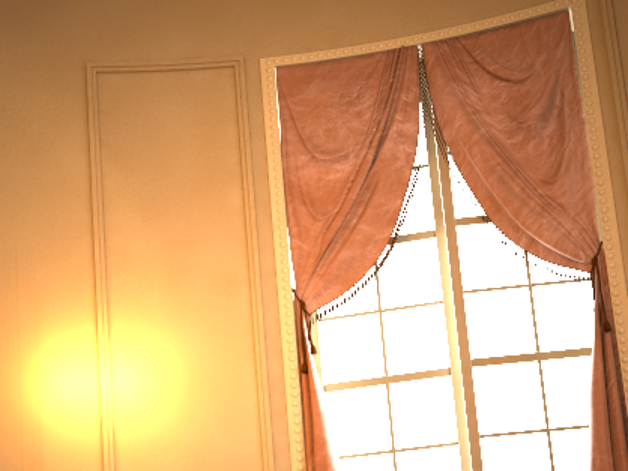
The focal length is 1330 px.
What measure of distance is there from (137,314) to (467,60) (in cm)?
180

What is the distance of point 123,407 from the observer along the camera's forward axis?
5.48 meters

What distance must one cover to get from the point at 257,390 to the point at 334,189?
3.05 ft

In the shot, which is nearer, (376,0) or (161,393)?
(161,393)

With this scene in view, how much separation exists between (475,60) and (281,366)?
1.57m

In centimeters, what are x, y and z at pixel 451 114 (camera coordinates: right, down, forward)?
(59, -51, 577)

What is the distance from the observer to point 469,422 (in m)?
5.45

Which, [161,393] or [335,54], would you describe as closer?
[161,393]

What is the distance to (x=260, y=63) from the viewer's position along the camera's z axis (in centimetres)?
602

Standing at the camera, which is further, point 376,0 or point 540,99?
point 376,0

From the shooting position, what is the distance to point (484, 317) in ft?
18.4

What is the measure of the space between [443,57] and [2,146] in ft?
6.38

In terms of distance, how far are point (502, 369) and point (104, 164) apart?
193 cm

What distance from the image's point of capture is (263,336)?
5593 millimetres

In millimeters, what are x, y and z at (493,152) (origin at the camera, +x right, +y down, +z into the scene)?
(753, -346, 5667)

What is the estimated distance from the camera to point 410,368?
18.7 ft

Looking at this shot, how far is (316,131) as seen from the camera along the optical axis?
5885 millimetres

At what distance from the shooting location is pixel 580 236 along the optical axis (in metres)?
5.45

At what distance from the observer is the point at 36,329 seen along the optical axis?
5.51 m

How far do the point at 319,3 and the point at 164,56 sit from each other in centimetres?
73

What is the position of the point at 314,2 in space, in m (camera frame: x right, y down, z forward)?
(0.00, -1.04, 6.09)
